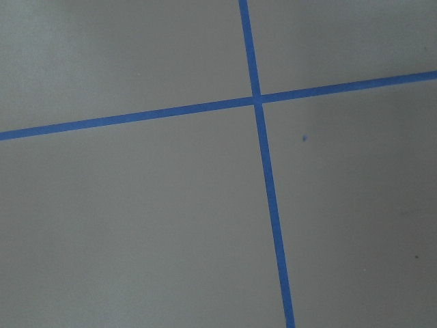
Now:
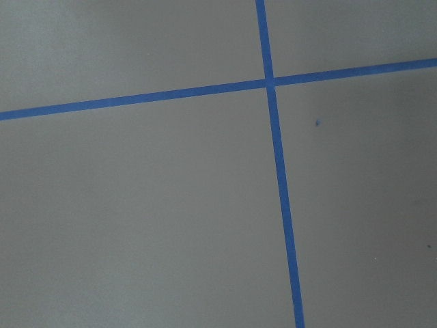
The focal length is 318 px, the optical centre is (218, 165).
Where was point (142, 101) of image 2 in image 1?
[133, 120]
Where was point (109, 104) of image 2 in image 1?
[101, 124]
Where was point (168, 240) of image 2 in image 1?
[161, 256]
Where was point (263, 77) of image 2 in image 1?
[250, 95]
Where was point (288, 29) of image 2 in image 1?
[274, 47]
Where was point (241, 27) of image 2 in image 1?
[228, 47]
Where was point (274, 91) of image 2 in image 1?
[262, 108]
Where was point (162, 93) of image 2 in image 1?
[153, 112]
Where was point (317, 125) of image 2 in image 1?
[304, 140]
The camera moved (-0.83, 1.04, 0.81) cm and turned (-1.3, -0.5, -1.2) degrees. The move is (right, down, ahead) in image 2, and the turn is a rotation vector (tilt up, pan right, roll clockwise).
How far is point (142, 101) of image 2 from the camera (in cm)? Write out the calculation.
Match in image 1: (133, 120)
Lens distortion: small
Without the rotation = (133, 120) rotated by (1.3, 0.5, 1.2) degrees = (137, 111)
Shift in y = 111 - 101 = 10 px
Pixels from centre = 111 - 165 = -54 px
Depth = (focal length × move down - pixels from centre × move ahead) / shift = (318 × 1.04 - (-54) × 0.81) / 10 = (330.72 - (-43.74)) / 10 = 374.46 / 10 = 37.4 cm
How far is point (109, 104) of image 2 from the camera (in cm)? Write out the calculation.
Match in image 1: (101, 124)
Lens distortion: small
Without the rotation = (101, 124) rotated by (1.3, 0.5, 1.2) degrees = (105, 114)
Shift in y = 114 - 104 = 10 px
Pixels from centre = 114 - 165 = -51 px
Depth = (focal length × move down - pixels from centre × move ahead) / shift = (318 × 1.04 - (-51) × 0.81) / 10 = (330.72 - (-41.31)) / 10 = 372.03 / 10 = 37.2 cm
